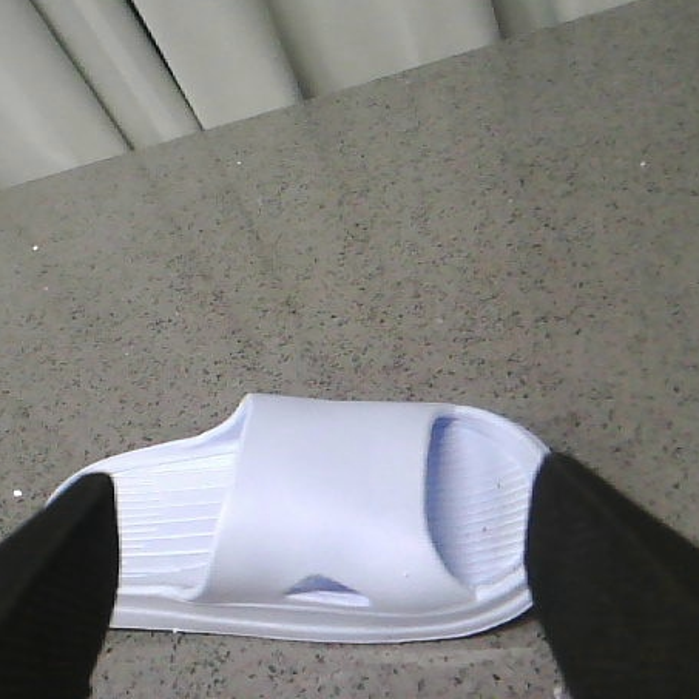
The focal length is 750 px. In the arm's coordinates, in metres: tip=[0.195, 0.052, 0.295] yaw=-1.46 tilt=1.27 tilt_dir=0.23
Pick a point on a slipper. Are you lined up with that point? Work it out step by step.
Slipper: pixel (310, 520)
Going straight down, the gripper lands: below the picture
Error right in the picture ≈ -0.053 m
Error up in the picture ≈ 0.093 m
Picture right, in the arm's axes = (cos(yaw), sin(yaw)) = (cos(-1.46), sin(-1.46)) = (0.111, -0.994)
Picture up, in the arm's axes = (-sin(yaw), cos(yaw)) = (0.994, 0.111)
Move = error right · picture right + error up · picture up = -0.053 · (0.111, -0.994) + 0.093 · (0.994, 0.111) = (0.087, 0.063) m
Target = tip + move = (0.195, 0.052) + (0.087, 0.063) = (0.282, 0.115) m
Length of the move = √(0.087² + 0.063²) = 0.107 m
Lined up (within 0.02 m)? 0.107 ≥ 0.02, so no
